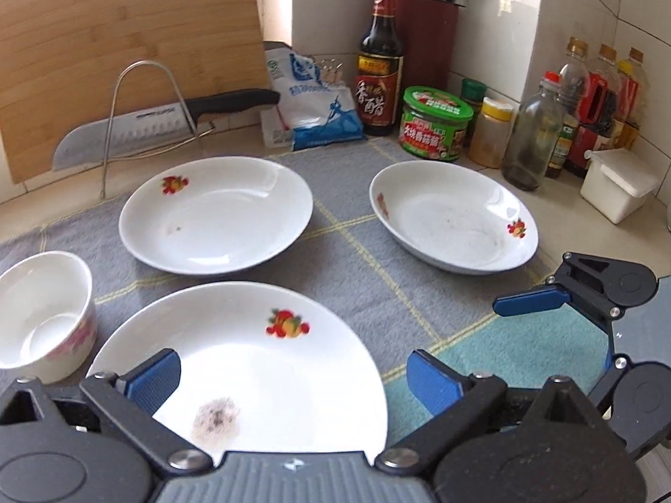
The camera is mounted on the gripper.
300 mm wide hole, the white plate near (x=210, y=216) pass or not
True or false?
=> true
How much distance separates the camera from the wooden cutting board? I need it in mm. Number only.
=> 291
